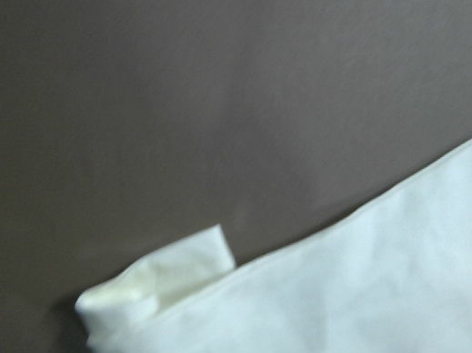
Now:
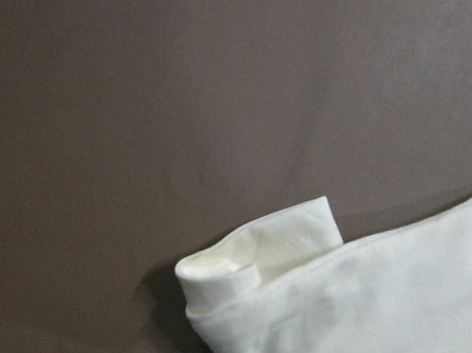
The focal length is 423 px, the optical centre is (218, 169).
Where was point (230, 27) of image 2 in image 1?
[141, 23]
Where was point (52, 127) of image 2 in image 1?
out of view
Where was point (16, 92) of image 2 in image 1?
out of view
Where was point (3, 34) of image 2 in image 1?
out of view
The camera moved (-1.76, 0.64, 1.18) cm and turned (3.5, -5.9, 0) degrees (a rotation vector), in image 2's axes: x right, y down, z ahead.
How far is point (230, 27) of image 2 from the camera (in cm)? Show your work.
In image 1: (141, 23)
Lens distortion: small
With the camera's turn undone = (141, 23) rotated by (-3.5, 5.9, 0) degrees = (186, 53)
Parallax in x = 186 − 230 = -44 px
Pixels from centre = 186 − 218 = -32 px
Depth = (focal length × move right − pixels from centre × move ahead) ÷ parallax = (423 × (-1.76) − (-32) × 1.18) ÷ (-44) = (-744.48 − (-37.76)) ÷ (-44) = -706.72 ÷ (-44) = 16.1 cm
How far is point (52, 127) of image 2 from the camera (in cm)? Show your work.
In image 1: out of view, so can't triangulate
Depth ≈ 15.5 cm
